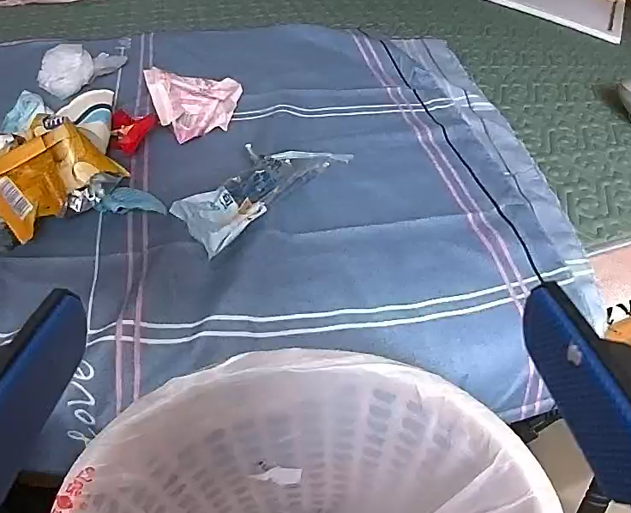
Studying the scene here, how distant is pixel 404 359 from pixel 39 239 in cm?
34.1

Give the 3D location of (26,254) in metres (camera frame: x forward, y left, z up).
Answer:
(0.435, 0.264, -0.009)

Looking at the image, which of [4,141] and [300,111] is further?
[300,111]

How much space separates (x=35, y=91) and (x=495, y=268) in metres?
0.624

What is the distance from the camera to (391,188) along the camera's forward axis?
1.801ft

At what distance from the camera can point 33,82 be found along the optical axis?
0.649 meters

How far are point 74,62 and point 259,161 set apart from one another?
296 mm

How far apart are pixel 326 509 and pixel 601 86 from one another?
0.781 metres

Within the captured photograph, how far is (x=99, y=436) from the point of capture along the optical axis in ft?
0.995

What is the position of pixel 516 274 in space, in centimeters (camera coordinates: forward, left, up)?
(47.3, -18.8, -2.3)

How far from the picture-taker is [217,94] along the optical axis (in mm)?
575

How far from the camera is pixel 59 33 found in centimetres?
78.2

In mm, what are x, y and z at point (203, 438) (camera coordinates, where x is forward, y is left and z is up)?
(361, 78, -134)

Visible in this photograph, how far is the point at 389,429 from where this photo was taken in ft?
1.193

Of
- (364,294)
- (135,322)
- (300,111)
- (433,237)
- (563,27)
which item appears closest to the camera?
(135,322)

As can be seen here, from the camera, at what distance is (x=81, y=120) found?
1.728 ft

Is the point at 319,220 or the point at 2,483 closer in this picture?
the point at 2,483

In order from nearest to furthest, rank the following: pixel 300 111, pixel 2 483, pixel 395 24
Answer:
pixel 2 483 < pixel 300 111 < pixel 395 24

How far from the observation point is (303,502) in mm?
455

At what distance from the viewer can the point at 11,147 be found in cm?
41.5

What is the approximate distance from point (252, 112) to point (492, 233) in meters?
0.325

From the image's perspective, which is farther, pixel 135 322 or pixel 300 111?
pixel 300 111

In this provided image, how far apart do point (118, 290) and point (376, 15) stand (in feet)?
2.486
